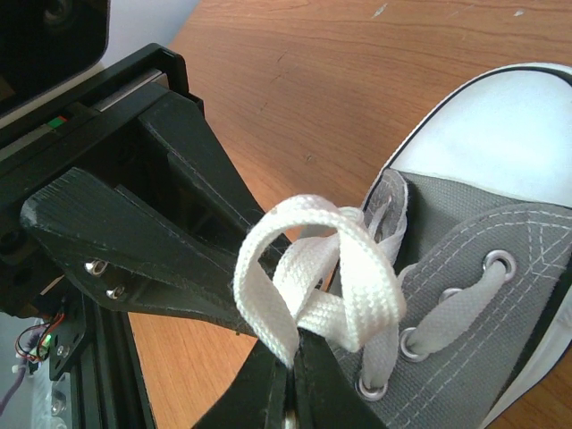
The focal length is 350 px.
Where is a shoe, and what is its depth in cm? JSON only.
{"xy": [466, 214], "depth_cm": 10.7}
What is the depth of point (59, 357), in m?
0.35
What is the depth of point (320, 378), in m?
0.06
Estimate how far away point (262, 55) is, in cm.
34.3
